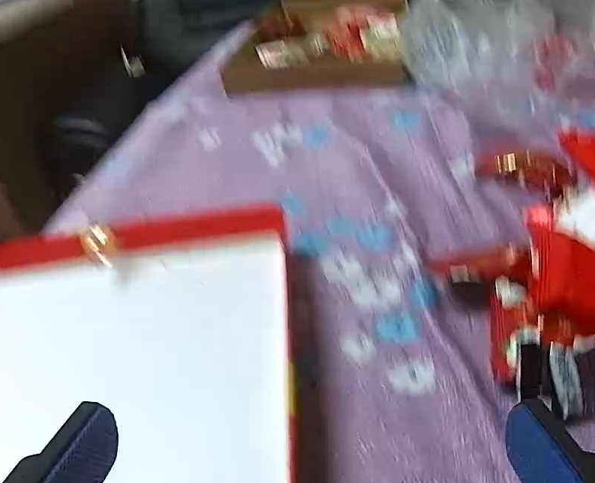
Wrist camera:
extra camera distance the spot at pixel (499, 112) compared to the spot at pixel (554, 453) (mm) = 267
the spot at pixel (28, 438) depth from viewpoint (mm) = 196
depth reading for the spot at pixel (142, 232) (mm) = 275
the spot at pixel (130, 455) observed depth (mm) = 187
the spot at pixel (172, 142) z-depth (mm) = 422
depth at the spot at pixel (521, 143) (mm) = 344
